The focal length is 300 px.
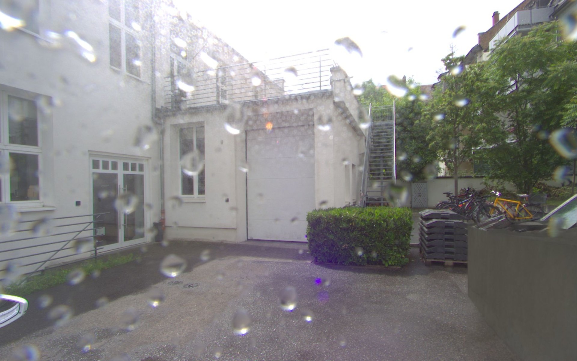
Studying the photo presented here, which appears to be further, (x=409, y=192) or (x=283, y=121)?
(x=409, y=192)

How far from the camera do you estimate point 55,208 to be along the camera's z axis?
6.62 meters

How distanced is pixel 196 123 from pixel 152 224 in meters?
3.39

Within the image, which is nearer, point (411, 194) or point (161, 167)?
point (161, 167)

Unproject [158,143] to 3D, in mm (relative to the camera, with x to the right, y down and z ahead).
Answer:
(-4256, -1346, 9665)

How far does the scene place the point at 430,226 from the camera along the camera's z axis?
5525 mm

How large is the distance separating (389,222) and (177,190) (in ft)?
23.2

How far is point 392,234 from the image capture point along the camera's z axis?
17.9ft

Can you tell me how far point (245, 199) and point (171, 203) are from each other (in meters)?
2.45

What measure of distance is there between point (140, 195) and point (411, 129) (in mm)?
14782

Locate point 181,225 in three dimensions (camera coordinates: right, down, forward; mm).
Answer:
(-3440, 1218, 9446)

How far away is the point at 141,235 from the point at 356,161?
8452 mm

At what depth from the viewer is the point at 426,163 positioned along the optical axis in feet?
56.0

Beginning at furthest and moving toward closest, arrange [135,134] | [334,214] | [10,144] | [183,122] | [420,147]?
1. [420,147]
2. [183,122]
3. [135,134]
4. [10,144]
5. [334,214]

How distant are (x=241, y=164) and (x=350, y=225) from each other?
462 centimetres

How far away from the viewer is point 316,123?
7.91 m

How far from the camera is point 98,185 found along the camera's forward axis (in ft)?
35.2

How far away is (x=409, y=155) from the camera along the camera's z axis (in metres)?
17.1

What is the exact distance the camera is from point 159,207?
963 cm

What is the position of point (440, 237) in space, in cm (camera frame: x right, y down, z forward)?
(280, 91, 545)

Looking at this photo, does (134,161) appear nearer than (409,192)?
Yes

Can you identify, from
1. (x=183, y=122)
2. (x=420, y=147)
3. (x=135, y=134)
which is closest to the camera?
(x=135, y=134)

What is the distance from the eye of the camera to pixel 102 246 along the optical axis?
7918 millimetres
